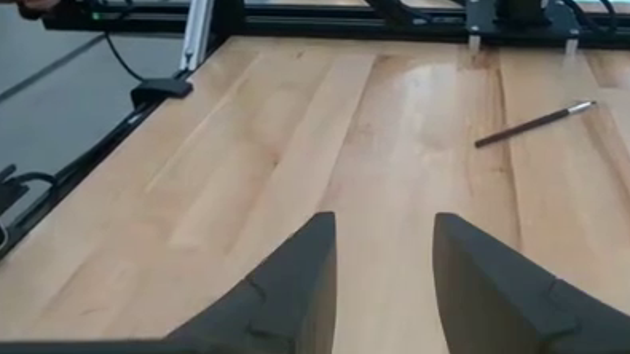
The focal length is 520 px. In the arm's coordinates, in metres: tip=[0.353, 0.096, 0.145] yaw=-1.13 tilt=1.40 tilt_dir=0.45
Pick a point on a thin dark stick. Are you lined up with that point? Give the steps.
Thin dark stick: pixel (535, 123)
Spot straight below the gripper: below the image
Gap right in the image ≈ 0.154 m
Gap up in the image ≈ 0.317 m
Image right, in the arm's axes = (cos(yaw), sin(yaw)) = (cos(-1.13), sin(-1.13)) = (0.427, -0.904)
Image up, in the arm's axes = (-sin(yaw), cos(yaw)) = (0.904, 0.427)
Move = gap right · image right + gap up · image up = 0.154 · (0.427, -0.904) + 0.317 · (0.904, 0.427) = (0.352, -0.004) m
Goal = tip + move = (0.353, 0.096) + (0.352, -0.004) = (0.705, 0.092) m
Distance to move = √(0.352² + (-0.004)²) = 0.352 m
Lined up (within 0.02 m)? 0.352 ≥ 0.02, so no
